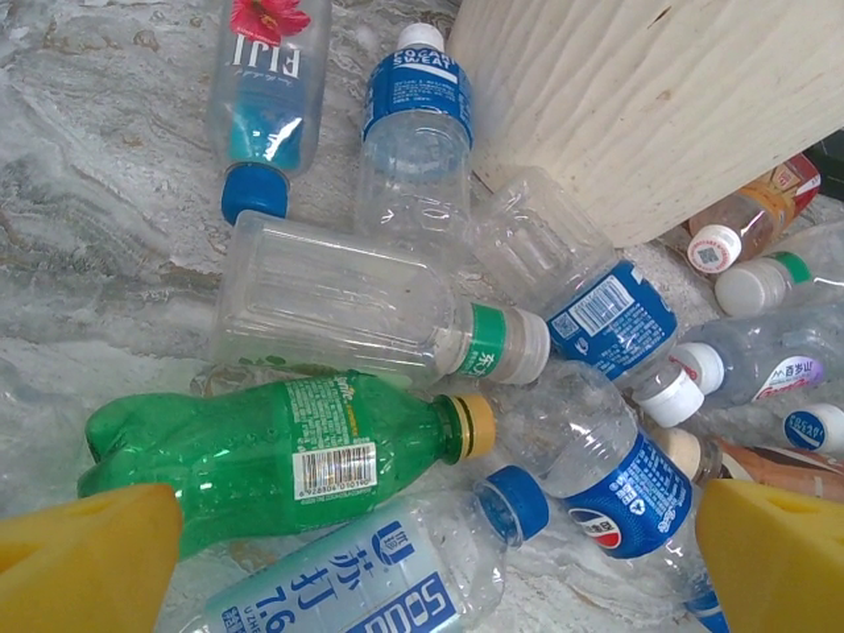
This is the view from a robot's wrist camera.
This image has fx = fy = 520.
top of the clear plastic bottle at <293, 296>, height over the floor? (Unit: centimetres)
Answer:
Approximately 6.3 cm
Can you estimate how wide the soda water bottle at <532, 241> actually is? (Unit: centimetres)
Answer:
Approximately 6.0 cm
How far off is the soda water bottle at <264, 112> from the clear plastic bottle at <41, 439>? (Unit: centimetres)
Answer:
Approximately 17.5 cm
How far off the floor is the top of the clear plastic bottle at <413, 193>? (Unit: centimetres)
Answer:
Approximately 6.4 cm
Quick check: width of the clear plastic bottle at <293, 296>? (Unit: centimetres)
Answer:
Approximately 5.7 cm
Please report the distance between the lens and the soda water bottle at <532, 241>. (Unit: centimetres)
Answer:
Approximately 27.3 cm
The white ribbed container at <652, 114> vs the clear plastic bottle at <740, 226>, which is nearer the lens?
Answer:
The white ribbed container
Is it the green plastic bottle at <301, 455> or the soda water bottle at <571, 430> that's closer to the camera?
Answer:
The green plastic bottle
